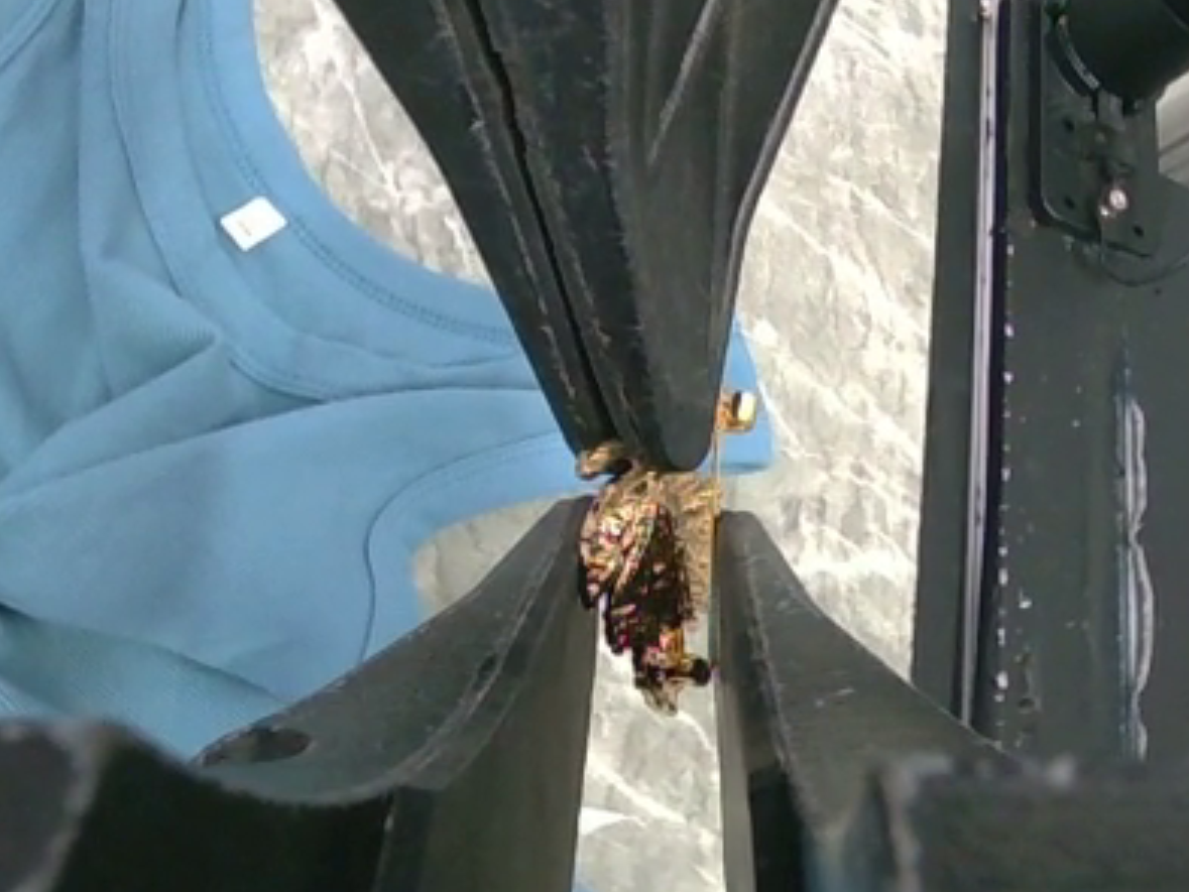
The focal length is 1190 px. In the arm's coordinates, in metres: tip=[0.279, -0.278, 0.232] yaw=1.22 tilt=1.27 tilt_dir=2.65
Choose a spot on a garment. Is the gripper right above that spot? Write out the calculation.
Garment: at (98, 455)
Spot straight below the gripper: (656, 535)
Gap right in the picture ≈ -0.076 m
Gap up in the picture ≈ 0.050 m
Picture right, in the arm's axes = (cos(yaw), sin(yaw)) = (cos(1.22), sin(1.22)) = (0.344, 0.939)
Picture up, in the arm's axes = (-sin(yaw), cos(yaw)) = (-0.939, 0.344)
Move = gap right × picture right + gap up × picture up = -0.076 × (0.344, 0.939) + 0.050 × (-0.939, 0.344) = (-0.073, -0.054) m
Target = tip + move = (0.279, -0.278) + (-0.073, -0.054) = (0.206, -0.332) m
Distance to move = √((-0.073)² + (-0.054)²) = 0.091 m
Lined up (within 0.02 m)? 0.091 ≥ 0.02, so no
